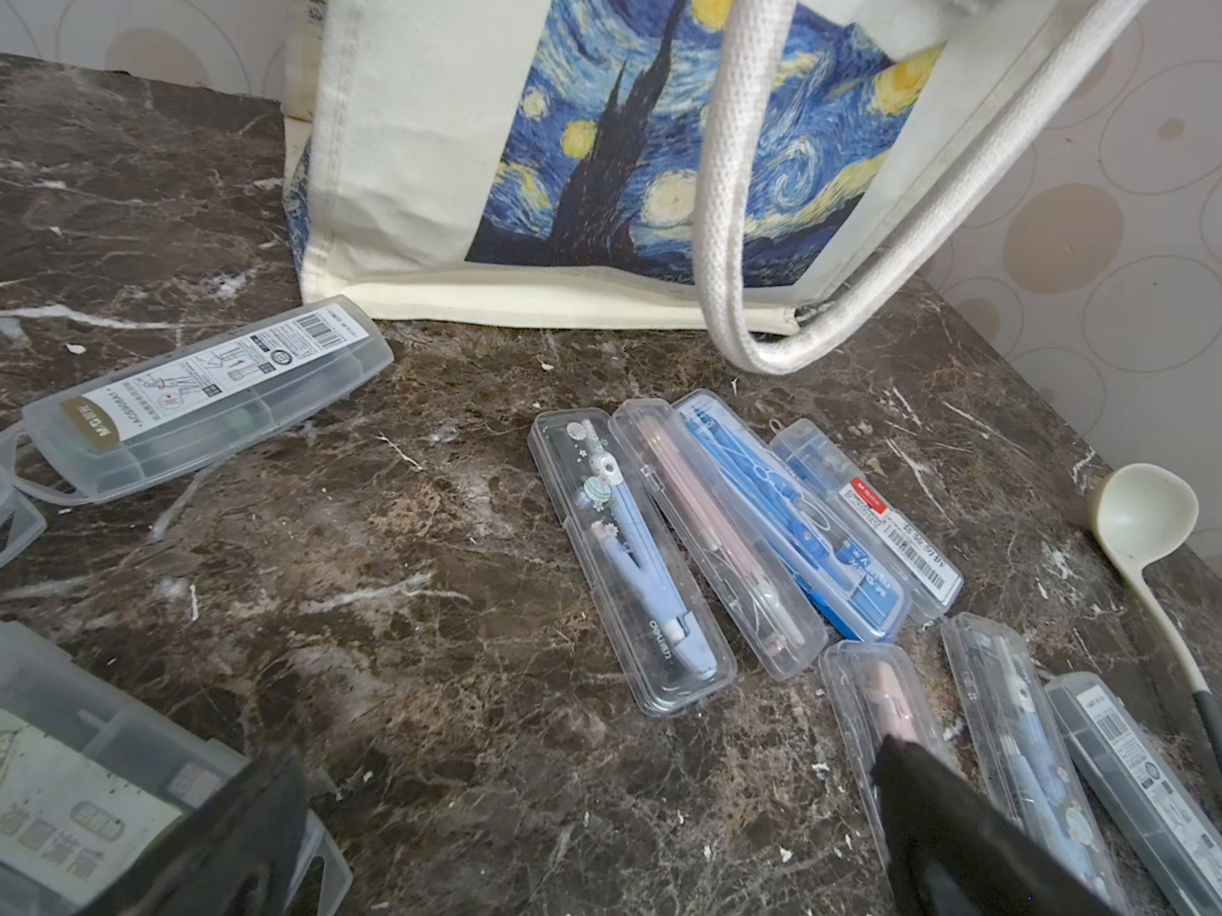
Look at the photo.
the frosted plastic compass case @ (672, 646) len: 14 cm
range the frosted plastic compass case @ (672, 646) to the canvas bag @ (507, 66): 21 cm
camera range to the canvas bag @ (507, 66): 20 cm
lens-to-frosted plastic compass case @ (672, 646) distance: 23 cm
